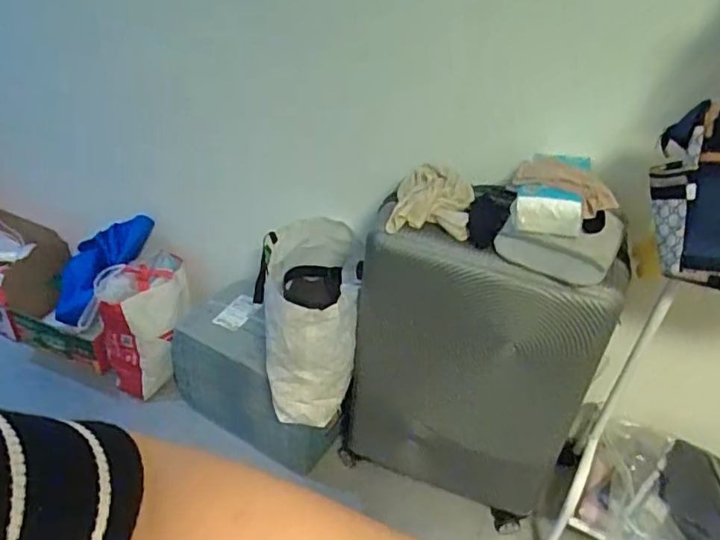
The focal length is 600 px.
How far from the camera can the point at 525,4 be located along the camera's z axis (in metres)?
0.721

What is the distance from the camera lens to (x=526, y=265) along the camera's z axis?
1.026 m

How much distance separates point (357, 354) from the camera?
4.466 feet

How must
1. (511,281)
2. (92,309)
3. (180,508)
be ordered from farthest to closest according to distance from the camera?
(92,309), (511,281), (180,508)

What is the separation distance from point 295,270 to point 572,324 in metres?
0.697

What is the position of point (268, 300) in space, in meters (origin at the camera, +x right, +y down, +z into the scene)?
(-0.191, 0.065, 1.244)

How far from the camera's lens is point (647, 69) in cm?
101.4

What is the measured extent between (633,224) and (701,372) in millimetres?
677

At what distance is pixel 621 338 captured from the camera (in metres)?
1.172

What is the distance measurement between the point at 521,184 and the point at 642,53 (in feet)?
0.927

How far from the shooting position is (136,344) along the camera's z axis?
167.0 centimetres

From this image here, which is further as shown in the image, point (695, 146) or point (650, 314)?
point (650, 314)

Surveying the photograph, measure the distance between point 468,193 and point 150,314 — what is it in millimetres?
946

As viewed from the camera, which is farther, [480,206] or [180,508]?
[480,206]

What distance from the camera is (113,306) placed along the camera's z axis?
1.598 metres

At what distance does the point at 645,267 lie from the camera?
3.612ft

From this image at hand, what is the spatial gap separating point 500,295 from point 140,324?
3.356ft

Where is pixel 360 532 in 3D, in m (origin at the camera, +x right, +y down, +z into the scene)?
(0.000, 0.123, 0.279)

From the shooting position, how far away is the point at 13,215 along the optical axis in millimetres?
2184

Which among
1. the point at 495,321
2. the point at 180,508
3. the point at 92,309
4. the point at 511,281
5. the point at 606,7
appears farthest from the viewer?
the point at 92,309

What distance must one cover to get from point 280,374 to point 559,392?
1.906 ft

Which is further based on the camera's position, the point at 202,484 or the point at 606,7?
the point at 606,7

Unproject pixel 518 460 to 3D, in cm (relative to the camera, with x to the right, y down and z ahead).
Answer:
(36.8, 44.3, 138.8)
